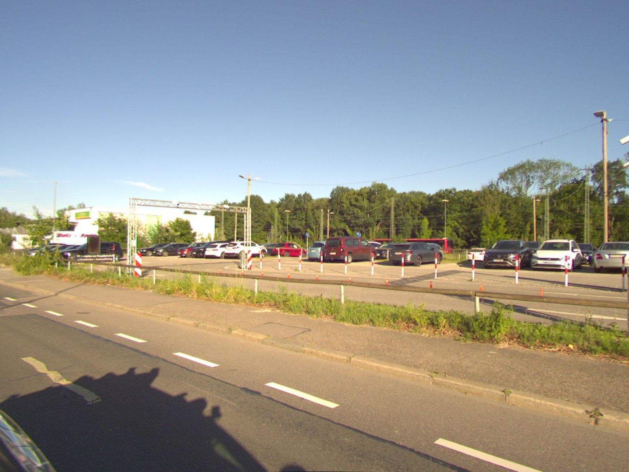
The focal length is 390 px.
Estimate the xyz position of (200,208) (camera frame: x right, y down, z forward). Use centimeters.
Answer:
(-590, -139, 2046)

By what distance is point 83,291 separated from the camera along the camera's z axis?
1420 centimetres

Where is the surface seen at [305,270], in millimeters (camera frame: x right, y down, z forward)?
(-468, 1826, 21392)

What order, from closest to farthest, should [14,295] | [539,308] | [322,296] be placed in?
[539,308]
[322,296]
[14,295]

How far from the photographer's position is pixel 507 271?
1862cm

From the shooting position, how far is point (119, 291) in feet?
46.7

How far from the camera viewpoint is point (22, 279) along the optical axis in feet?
64.3

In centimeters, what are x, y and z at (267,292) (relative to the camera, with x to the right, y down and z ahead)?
(-141, 166, 1182)

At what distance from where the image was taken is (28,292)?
47.4 ft

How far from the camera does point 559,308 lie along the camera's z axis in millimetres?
8510

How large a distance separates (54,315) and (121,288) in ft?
18.4

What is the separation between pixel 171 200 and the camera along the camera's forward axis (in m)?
19.1

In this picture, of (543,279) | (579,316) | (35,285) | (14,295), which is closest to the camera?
(579,316)

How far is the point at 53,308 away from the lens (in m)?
10.4

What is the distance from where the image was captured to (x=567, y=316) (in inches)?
309

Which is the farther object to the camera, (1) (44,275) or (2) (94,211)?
(2) (94,211)

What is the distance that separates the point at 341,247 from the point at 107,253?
16.7m

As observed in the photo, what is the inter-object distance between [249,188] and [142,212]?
4556cm

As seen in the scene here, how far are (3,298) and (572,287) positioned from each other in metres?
18.0

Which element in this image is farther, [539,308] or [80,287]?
[80,287]

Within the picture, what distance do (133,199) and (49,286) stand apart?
4.76 metres

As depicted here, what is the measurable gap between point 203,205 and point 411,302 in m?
13.8

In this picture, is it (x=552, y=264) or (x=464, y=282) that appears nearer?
(x=464, y=282)
